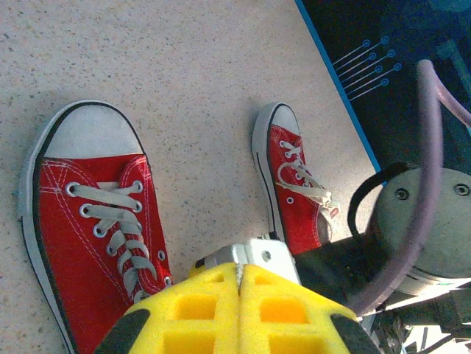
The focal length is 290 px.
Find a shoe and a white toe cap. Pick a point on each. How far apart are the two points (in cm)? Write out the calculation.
Shoe: pixel (89, 213), depth ≈ 19.0 cm
White toe cap: pixel (93, 130), depth ≈ 20.2 cm
Gap in the image plane ≈ 5.7 cm
Depth gap = 20.2 - 19.0 = 1.2 cm
Distance = √(gap in the image plane² + depth gap²) = √(5.7² + 1.2²) = 5.8 cm
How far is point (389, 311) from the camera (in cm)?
50.2
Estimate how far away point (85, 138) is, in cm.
19.8
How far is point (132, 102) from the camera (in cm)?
28.6
